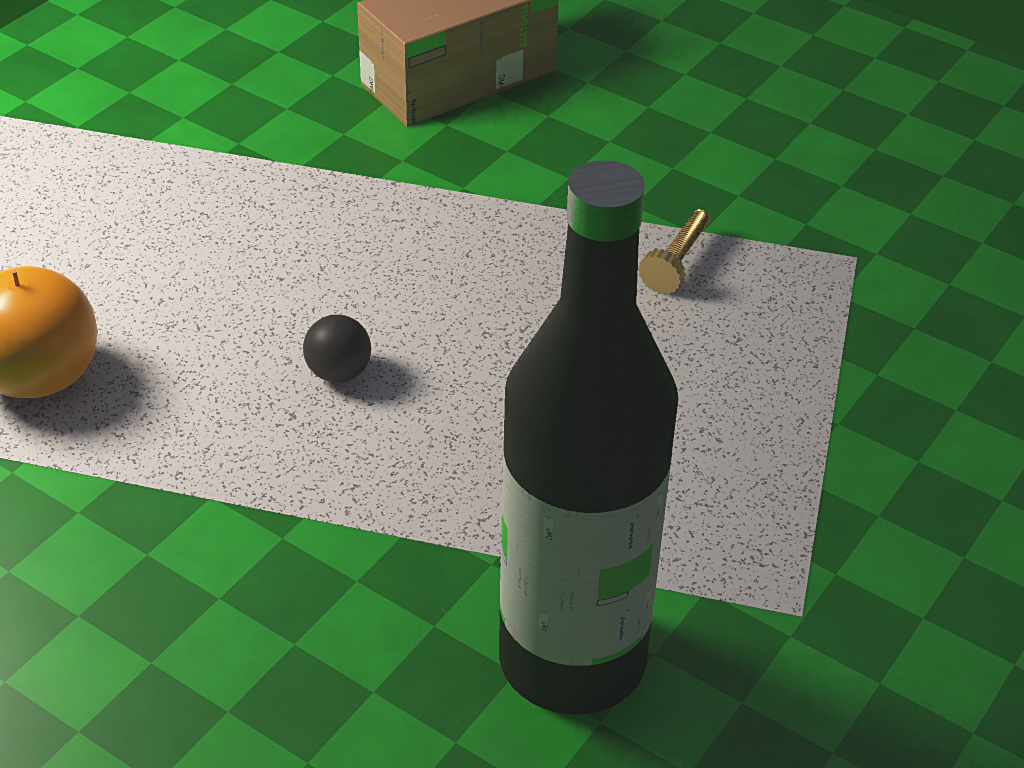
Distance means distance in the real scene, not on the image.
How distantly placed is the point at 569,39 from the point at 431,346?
0.351 m

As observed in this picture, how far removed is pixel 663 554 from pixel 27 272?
0.392 m

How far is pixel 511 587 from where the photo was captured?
82.6 cm

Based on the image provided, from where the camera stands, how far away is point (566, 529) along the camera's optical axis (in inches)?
30.32

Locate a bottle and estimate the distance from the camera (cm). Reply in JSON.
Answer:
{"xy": [586, 466], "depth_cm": 74.0}

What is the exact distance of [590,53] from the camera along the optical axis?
1.287 metres

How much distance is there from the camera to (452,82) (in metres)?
1.215

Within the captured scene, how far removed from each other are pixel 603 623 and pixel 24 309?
0.382 metres

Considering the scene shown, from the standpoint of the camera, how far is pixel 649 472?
0.757 m

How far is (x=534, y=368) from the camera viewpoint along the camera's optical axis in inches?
29.09

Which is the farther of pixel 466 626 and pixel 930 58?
pixel 930 58

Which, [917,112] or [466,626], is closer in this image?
[466,626]

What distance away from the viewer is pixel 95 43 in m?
1.283

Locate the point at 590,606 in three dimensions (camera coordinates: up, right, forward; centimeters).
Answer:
(-10.3, 3.6, 80.6)

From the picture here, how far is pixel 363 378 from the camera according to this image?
1034mm

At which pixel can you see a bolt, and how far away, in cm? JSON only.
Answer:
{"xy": [668, 262], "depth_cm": 107.4}

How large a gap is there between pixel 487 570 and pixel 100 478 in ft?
0.739

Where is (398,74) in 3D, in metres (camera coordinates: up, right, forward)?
(0.212, -0.078, 1.194)

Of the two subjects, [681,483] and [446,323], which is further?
[446,323]
